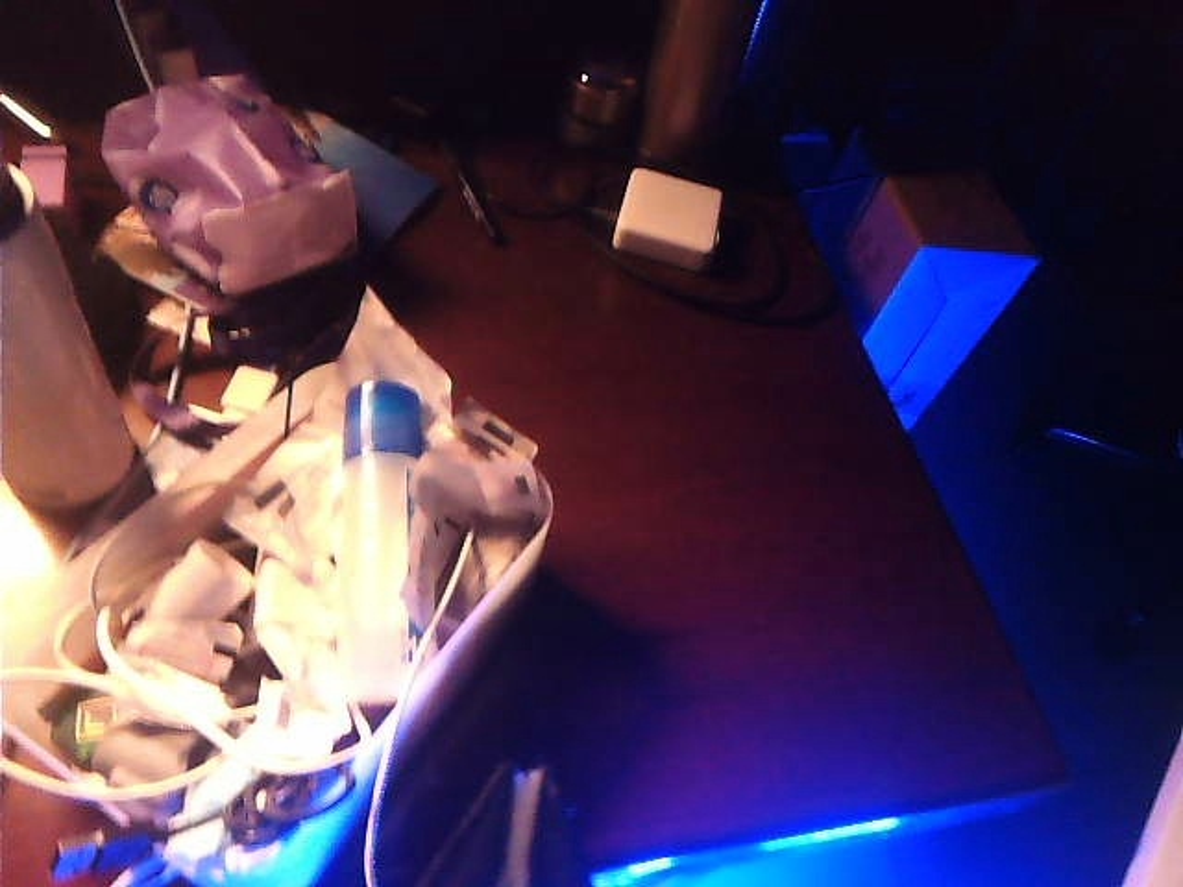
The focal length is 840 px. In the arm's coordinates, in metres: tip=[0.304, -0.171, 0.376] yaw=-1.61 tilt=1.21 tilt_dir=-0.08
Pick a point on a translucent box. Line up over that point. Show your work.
Translucent box: at (485, 595)
Going straight down, the gripper lands: below the picture
Error right in the picture ~ -0.018 m
Error up in the picture ~ 0.169 m
Picture right, in the arm's axes = (cos(yaw), sin(yaw)) = (cos(-1.61), sin(-1.61)) = (-0.039, -0.999)
Picture up, in the arm's axes = (-sin(yaw), cos(yaw)) = (0.999, -0.039)
Move = error right * picture right + error up * picture up = -0.018 * (-0.039, -0.999) + 0.169 * (0.999, -0.039) = (0.170, 0.011) m
Target = tip + move = (0.304, -0.171) + (0.170, 0.011) = (0.474, -0.160) m
Length of the move = sqrt(0.170**2 + 0.011**2) = 0.170 m
Already lined up (within 0.02 m)? 0.170 >= 0.02, so no
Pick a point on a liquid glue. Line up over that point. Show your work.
Liquid glue: at (379, 540)
Going straight down, the gripper lands: below the picture
Error right in the picture ~ -0.068 m
Error up in the picture ~ 0.185 m
Picture right, in the arm's axes = (cos(yaw), sin(yaw)) = (cos(-1.61), sin(-1.61)) = (-0.039, -0.999)
Picture up, in the arm's axes = (-sin(yaw), cos(yaw)) = (0.999, -0.039)
Move = error right * picture right + error up * picture up = -0.068 * (-0.039, -0.999) + 0.185 * (0.999, -0.039) = (0.187, 0.061) m
Target = tip + move = (0.304, -0.171) + (0.187, 0.061) = (0.491, -0.110) m
Length of the move = sqrt(0.187**2 + 0.061**2) = 0.197 m
Already lined up (within 0.02 m)? 0.197 >= 0.02, so no
